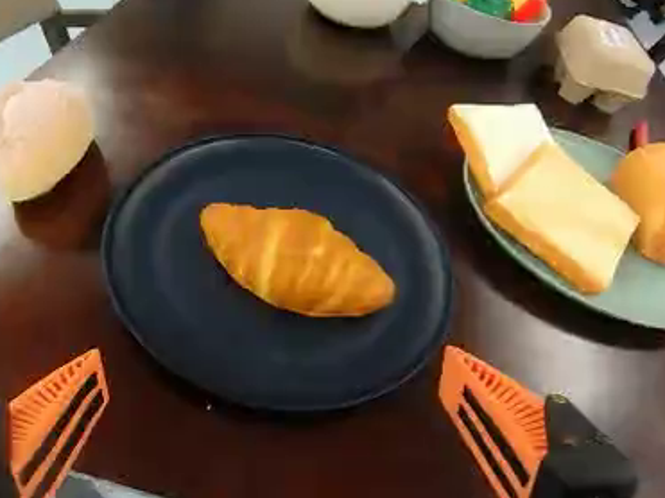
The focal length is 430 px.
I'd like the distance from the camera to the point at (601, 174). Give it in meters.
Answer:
0.497 meters.
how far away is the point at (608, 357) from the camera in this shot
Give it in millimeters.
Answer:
342 millimeters.
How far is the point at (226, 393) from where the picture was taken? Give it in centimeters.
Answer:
23.1 centimeters.
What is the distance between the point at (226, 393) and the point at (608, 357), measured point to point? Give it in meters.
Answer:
0.285 meters.
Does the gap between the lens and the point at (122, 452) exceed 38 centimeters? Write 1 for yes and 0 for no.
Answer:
0
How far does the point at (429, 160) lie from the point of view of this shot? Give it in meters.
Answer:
0.454 meters.
